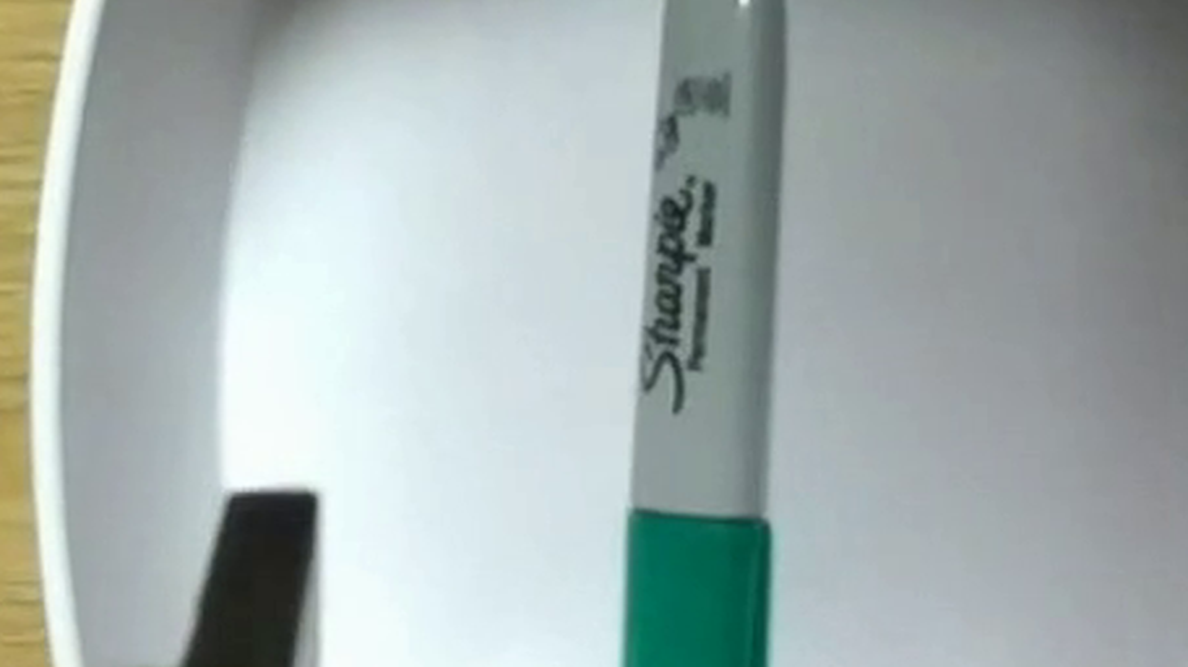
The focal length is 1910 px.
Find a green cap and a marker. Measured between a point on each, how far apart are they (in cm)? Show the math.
Green cap: at (691, 553), depth: about 29.0 cm
Marker: at (725, 32), depth: about 28.5 cm
Gap in the image plane: about 7.8 cm
Depth gap = 29.0 - 28.5 = 0.5 cm
Straight-line distance = sqrt(gap in the image plane^2 + depth gap^2) = sqrt(7.8^2 + 0.5^2) = 7.8 cm
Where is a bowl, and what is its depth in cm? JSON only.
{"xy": [1178, 157], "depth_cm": 27.7}
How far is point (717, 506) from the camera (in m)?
0.290
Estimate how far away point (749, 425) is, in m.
0.290
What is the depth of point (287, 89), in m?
0.297
